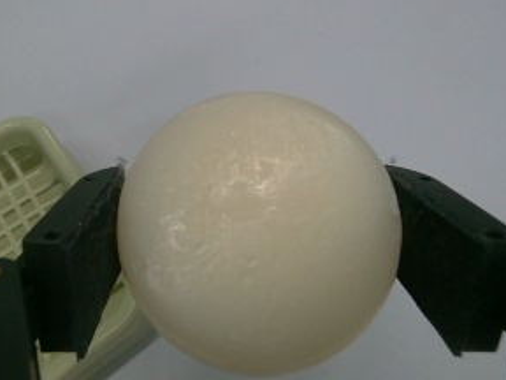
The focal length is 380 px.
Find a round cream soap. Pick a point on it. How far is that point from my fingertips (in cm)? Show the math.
Where the fingertips would meet: pixel (245, 194), depth ≈ 11.4 cm
Round cream soap: pixel (260, 226), depth ≈ 7.2 cm
Forward = object depth − fingertip depth = 7.2 − 11.4 = -4.2 cm
Right of the fingertips ≈ 0.0 cm
Down from the fingertips ≈ 0.3 cm
Distance = √(forward² + right² + down²) = √((-4.2)² + 0.0² + 0.3²) = 4.2 cm
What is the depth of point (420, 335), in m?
0.170
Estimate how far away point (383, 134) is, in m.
0.218
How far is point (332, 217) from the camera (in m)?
0.074
